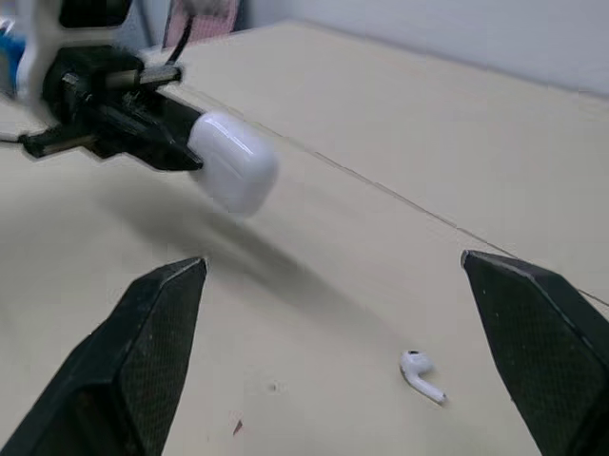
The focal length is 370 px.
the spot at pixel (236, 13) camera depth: 0.880 m
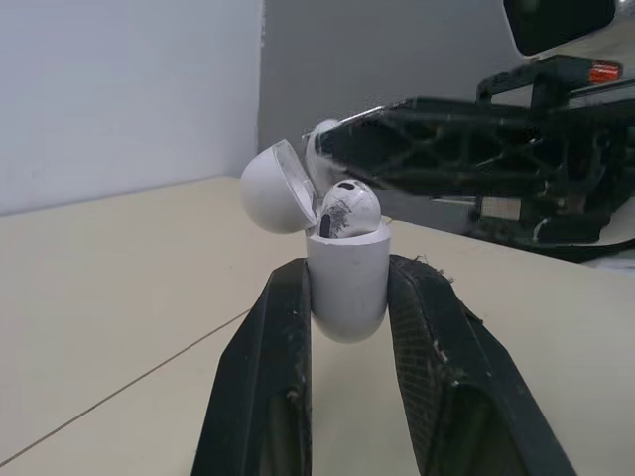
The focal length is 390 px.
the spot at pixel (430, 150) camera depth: 0.105 m
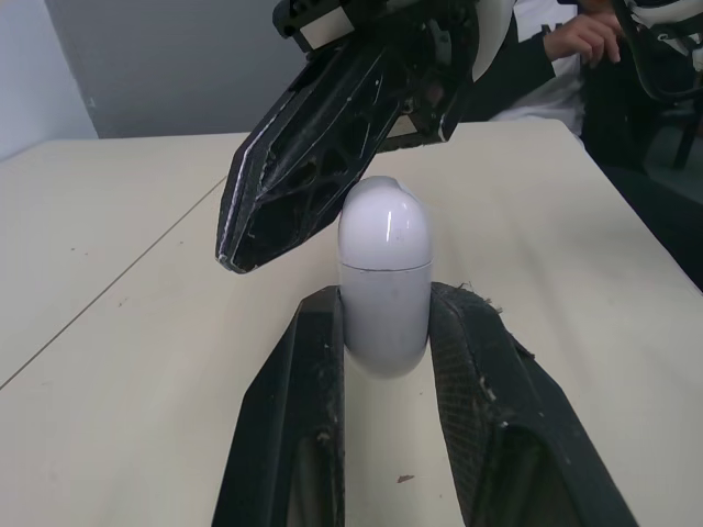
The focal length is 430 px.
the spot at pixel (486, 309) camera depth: 0.076 m
